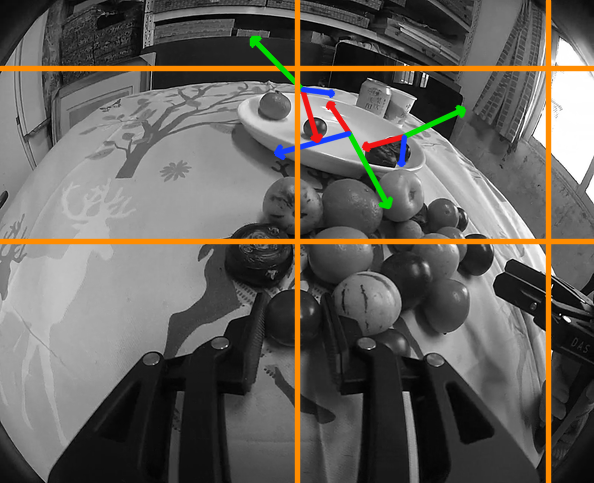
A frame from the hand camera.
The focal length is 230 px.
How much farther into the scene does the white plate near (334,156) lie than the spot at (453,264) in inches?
Approx. 1.8 inches
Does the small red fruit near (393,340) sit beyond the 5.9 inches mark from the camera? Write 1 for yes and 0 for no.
0
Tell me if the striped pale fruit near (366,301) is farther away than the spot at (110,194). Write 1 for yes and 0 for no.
0
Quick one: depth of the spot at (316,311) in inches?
Approx. 4.2 inches
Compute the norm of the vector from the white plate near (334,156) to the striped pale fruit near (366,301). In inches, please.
Approx. 5.1 inches
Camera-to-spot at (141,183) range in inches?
Approx. 7.1 inches
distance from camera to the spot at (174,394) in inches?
Approx. 2.5 inches
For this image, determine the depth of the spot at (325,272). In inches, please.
Approx. 5.2 inches
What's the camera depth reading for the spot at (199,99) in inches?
Approx. 13.6 inches
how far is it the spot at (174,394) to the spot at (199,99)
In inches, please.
Approx. 18.0 inches
